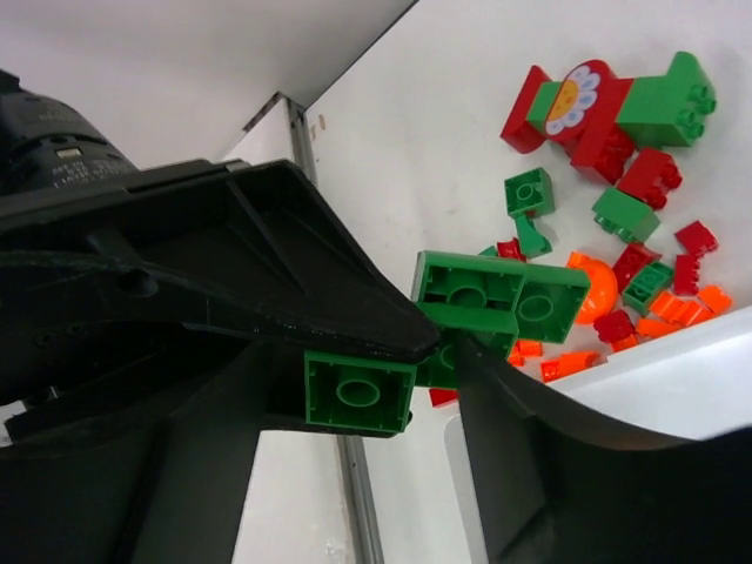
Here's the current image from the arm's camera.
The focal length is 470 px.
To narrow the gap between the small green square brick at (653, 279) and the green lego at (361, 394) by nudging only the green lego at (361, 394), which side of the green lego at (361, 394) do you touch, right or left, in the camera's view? left
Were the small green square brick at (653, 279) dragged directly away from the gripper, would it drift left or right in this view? right
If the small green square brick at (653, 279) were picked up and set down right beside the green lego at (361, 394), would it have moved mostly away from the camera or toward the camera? toward the camera
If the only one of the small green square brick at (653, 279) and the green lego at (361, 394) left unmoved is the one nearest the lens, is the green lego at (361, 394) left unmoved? yes
